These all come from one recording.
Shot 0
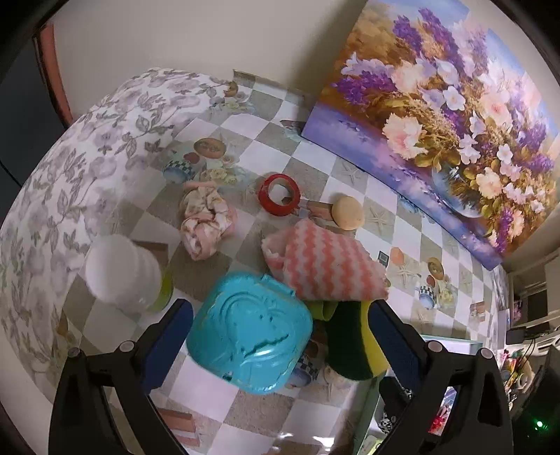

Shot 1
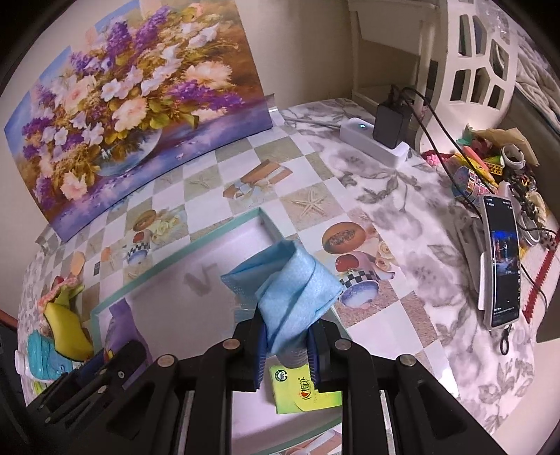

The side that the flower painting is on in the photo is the left.
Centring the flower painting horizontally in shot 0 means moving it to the left.
